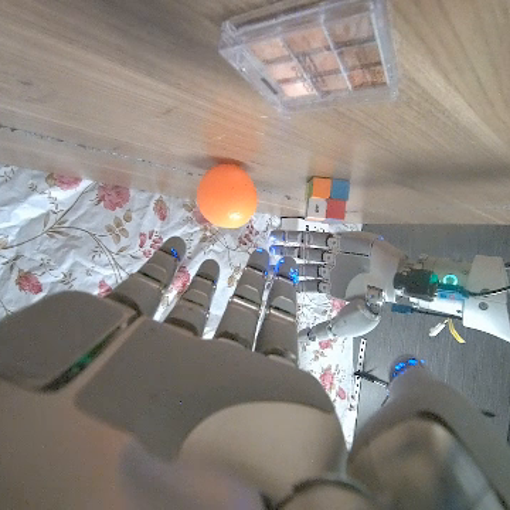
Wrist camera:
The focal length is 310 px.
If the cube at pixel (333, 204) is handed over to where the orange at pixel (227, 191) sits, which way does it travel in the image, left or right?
Left
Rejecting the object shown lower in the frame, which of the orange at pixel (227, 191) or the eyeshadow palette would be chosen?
The eyeshadow palette
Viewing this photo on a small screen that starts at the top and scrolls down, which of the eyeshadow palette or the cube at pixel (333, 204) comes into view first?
The eyeshadow palette
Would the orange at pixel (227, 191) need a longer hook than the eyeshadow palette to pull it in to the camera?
Yes
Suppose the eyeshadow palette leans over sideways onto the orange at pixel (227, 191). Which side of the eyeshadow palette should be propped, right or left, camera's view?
Left
